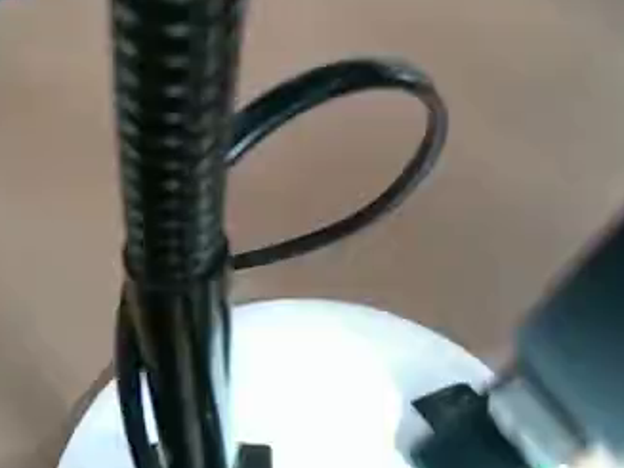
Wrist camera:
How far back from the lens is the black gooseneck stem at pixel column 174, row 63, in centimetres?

5.6 centimetres

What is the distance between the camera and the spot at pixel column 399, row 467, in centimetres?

19.0 centimetres

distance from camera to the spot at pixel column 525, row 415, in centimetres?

15.9 centimetres

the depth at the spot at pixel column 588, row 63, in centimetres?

40.1 centimetres

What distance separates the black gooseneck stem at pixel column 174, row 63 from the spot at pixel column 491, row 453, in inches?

5.6 inches

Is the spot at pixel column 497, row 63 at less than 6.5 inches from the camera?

no

